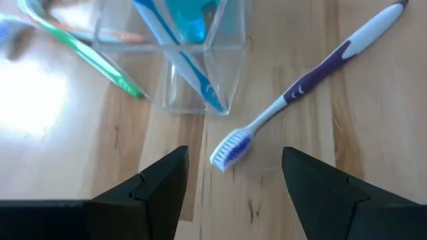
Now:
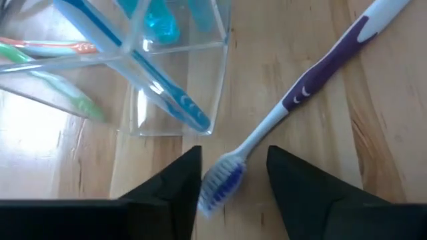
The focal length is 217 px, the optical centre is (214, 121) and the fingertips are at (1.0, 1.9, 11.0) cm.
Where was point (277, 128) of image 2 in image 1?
[278, 114]
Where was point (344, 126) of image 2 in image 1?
[326, 117]
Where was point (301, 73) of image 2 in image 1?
[299, 76]
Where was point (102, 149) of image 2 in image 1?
[136, 121]
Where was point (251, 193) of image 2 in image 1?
[254, 159]
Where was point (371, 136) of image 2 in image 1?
[344, 125]
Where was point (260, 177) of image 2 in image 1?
[263, 147]
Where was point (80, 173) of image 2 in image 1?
[116, 139]
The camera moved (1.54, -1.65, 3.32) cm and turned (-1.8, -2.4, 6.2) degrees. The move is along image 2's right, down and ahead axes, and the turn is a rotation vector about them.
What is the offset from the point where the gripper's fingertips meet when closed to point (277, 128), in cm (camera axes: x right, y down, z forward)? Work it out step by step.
Same point in image 1: (278, 114)
Lens distortion: small
Corrected for the turn = (278, 114) rotated by (1.8, 2.4, -6.2) degrees = (287, 100)
Parallax in y = 100 - 128 = -28 px
Pixels from centre = 100 - 121 = -21 px
Depth = (focal length * move down - pixels from centre * move ahead) / parallax = (217 * (-1.65) - (-21) * 3.32) / (-28) = (-358.05 - (-69.72)) / (-28) = -288.33 / (-28) = 10.3 cm
Right of the camera = (x - centre x) * depth / focal length = (277 - 214) * 10.3 / 217 = 3.0 cm
Down from the camera = (y - centre y) * depth / focal length = (128 - 121) * 10.3 / 217 = 0.3 cm
From the fingertips = (right, down, depth) - fingertips = (3.0, 0.3, 10.3) - (1.0, 1.9, 11.0) = (2.0, -1.6, -0.7) cm
If I closed now, would that point be between the fingertips? maybe
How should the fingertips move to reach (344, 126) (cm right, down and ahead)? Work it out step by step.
Same point in image 1: (326, 117)
Lens distortion: small
Corrected for the turn = (326, 117) rotated by (1.8, 2.4, -6.2) degrees = (336, 97)
Parallax in y = 97 - 126 = -29 px
Pixels from centre = 97 - 121 = -24 px
Depth = (focal length * move down - pixels from centre * move ahead) / parallax = (217 * (-1.65) - (-24) * 3.32) / (-29) = (-358.05 - (-79.68)) / (-29) = -278.37 / (-29) = 9.6 cm
Right of the camera = (x - centre x) * depth / focal length = (344 - 214) * 9.6 / 217 = 5.8 cm
Down from the camera = (y - centre y) * depth / focal length = (126 - 121) * 9.6 / 217 = 0.2 cm
From the fingertips = (right, down, depth) - fingertips = (5.8, 0.2, 9.6) - (1.0, 1.9, 11.0) = (4.8, -1.7, -1.4) cm
If I closed now, would that point be between the fingertips? no
